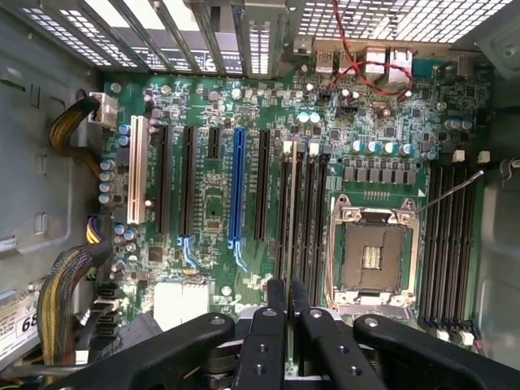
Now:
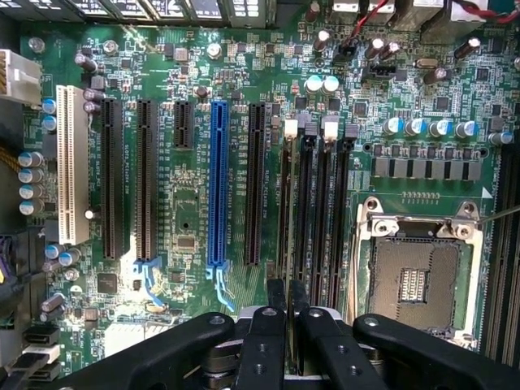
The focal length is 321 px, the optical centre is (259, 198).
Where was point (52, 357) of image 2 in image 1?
[115, 306]
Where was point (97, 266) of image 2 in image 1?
[148, 241]
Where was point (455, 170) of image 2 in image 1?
[398, 177]
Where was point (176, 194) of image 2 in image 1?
[207, 191]
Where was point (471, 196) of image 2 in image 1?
[410, 195]
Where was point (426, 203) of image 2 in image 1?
[380, 199]
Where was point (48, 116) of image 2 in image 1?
[122, 136]
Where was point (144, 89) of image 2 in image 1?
[187, 118]
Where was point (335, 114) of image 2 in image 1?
[317, 137]
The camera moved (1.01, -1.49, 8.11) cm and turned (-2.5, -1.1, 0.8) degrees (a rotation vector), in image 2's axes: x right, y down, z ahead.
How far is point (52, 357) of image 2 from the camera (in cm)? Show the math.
Same point in image 1: (115, 306)
Lens distortion: small
Without the rotation = (115, 306) rotated by (2.5, 1.1, -0.8) degrees = (126, 292)
Parallax in x = 126 - 52 = 74 px
Pixels from centre = 126 - 259 = -133 px
Depth = (focal length * move right - pixels from centre * move ahead) / parallax = (321 * 1.01 - (-133) * 8.11) / 74 = (324.21 - (-1078.63)) / 74 = 1402.84 / 74 = 19.0 cm
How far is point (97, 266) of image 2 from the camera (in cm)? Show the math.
Same point in image 1: (148, 241)
Lens distortion: small
Without the rotation = (148, 241) rotated by (2.5, 1.1, -0.8) degrees = (156, 228)
Parallax in x = 156 - 97 = 59 px
Pixels from centre = 156 - 259 = -103 px
Depth = (focal length * move right - pixels from centre * move ahead) / parallax = (321 * 1.01 - (-103) * 8.11) / 59 = (324.21 - (-835.33)) / 59 = 1159.54 / 59 = 19.7 cm
